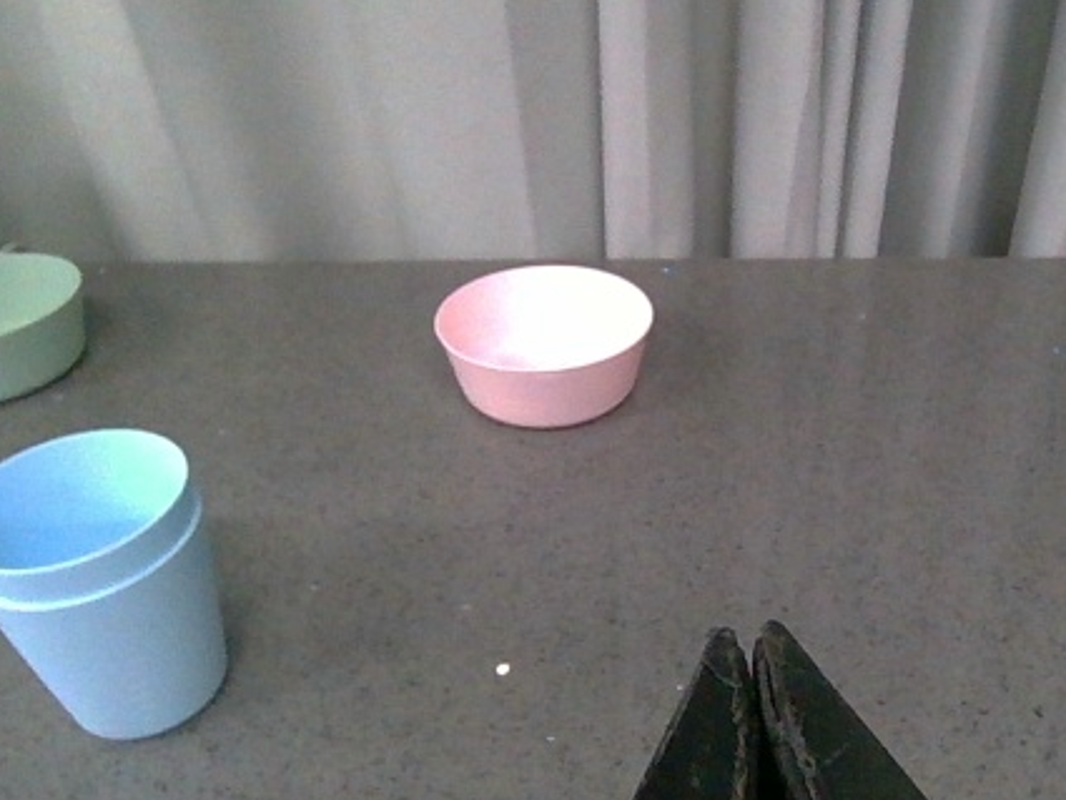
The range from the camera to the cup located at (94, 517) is 0.374m.
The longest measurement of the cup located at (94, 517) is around 0.112m.
